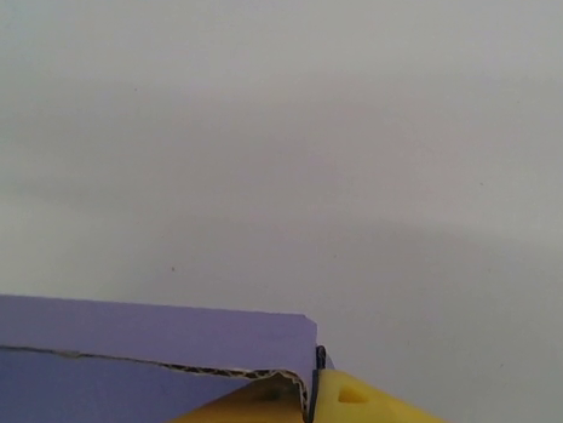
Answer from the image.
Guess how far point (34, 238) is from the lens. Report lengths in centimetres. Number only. 29
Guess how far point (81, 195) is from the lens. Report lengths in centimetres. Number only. 30
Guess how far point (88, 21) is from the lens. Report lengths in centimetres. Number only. 41
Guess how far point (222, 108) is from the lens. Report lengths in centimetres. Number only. 31
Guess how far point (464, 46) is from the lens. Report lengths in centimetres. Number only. 29
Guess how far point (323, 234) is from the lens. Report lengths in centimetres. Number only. 24
